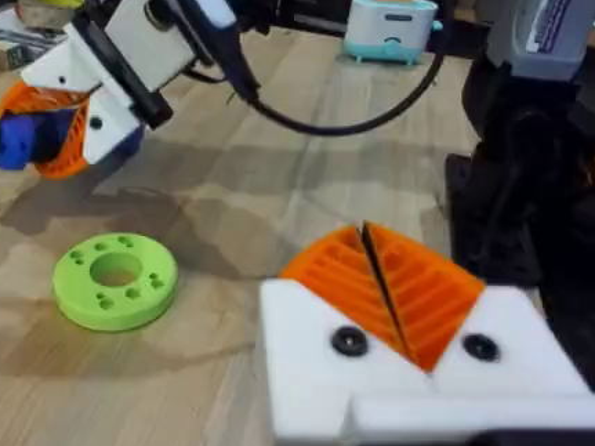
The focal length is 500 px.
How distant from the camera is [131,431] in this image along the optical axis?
28.4 cm

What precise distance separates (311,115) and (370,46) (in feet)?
0.810

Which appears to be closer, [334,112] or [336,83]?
[334,112]

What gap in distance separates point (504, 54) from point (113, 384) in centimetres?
38.0

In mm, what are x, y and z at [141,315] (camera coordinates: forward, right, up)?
(335, -107, -63)

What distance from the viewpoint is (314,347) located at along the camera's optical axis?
0.116 metres

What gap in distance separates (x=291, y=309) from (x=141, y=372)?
8.89 inches

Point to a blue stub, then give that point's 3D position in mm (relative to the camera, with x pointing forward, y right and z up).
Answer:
(11, 141), at (350, -211, 60)

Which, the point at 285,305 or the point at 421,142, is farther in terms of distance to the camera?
the point at 421,142

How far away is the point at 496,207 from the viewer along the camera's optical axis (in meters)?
0.463

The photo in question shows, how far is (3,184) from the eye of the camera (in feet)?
1.462

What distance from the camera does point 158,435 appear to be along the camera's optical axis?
28.5 cm

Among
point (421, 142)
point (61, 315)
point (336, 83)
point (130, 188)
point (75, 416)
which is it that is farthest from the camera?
point (336, 83)

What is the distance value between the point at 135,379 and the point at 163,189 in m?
0.214

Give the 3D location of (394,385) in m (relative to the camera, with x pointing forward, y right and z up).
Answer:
(0.110, 0.020, -0.034)

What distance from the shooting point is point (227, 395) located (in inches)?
12.36

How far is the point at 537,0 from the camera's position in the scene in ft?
1.269

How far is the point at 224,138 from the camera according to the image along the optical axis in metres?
0.574
